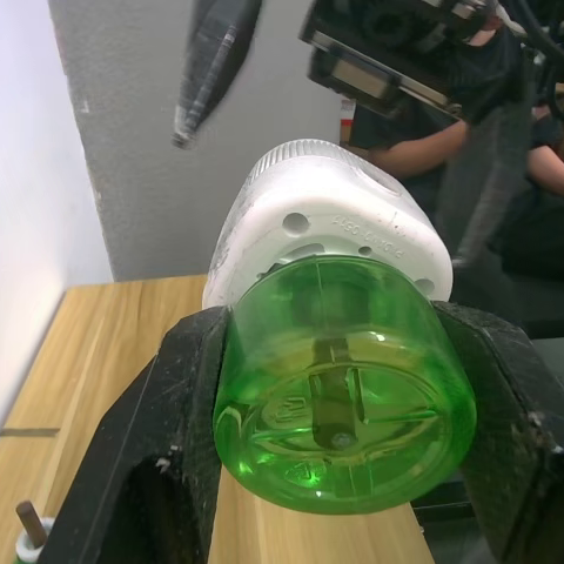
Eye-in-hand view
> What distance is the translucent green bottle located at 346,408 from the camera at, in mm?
About 74 mm.
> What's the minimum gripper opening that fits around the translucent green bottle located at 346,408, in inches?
1.5 in wide.
